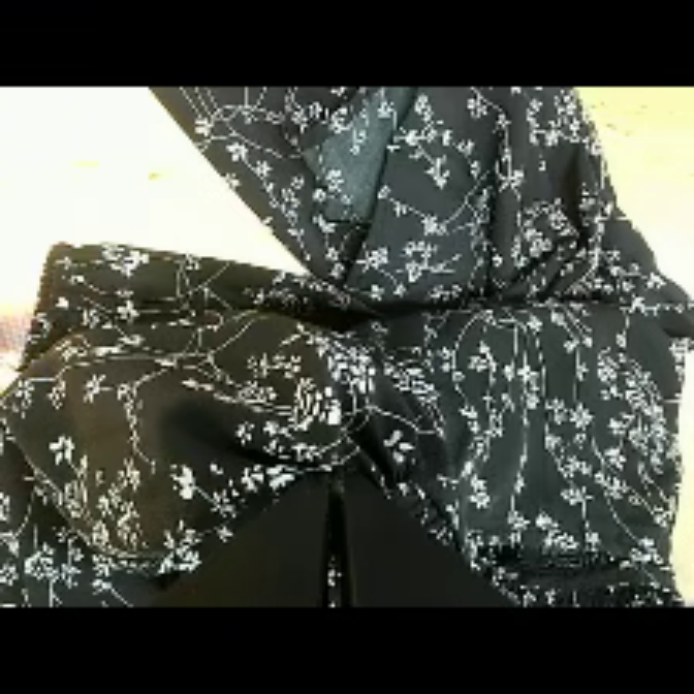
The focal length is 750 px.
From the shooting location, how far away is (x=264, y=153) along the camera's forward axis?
12.23 inches

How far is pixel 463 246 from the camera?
35.3 cm

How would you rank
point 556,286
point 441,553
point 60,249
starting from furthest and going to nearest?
point 556,286 > point 60,249 > point 441,553

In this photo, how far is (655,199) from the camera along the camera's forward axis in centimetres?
45.4

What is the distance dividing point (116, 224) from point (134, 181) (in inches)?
0.74

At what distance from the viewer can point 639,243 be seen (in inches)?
15.71

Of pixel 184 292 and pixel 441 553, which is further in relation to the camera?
pixel 184 292

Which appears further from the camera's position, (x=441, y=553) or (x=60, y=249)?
(x=60, y=249)

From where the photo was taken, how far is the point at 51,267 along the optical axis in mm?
268

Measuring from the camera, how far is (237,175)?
1.007 feet

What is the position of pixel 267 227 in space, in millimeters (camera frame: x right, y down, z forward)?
(-24, -57, 316)

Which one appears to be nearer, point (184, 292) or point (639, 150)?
point (184, 292)

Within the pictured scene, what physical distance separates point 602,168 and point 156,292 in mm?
254

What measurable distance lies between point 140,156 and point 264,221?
56mm

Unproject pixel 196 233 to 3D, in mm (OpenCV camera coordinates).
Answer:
(-52, -52, 306)

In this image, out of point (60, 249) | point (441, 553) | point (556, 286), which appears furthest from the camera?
point (556, 286)

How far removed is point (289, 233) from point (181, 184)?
49 millimetres

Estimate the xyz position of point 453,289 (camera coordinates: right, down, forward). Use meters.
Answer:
(0.062, -0.034, 0.354)

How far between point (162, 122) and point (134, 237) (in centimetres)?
4.7

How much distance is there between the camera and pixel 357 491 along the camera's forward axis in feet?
0.481

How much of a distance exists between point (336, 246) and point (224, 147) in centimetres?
6.4

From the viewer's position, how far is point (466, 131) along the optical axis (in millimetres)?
351

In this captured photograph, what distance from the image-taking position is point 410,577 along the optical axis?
11.6cm
